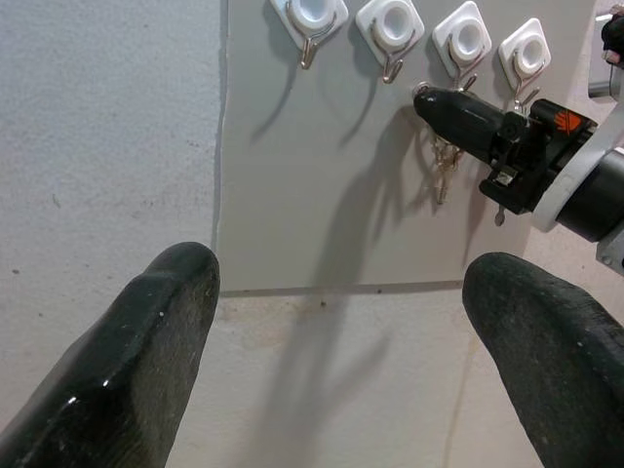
Estimate how far from the lens the point at (x=307, y=329) is. (Unit: centimetres) Round it.
Answer: 33
Estimate how far from the lens the point at (x=573, y=114) is. (Unit: centimetres) Round it.
Answer: 21
Estimate how far from the lens the point at (x=142, y=144) is. (Unit: centimetres) Round it.
Answer: 25
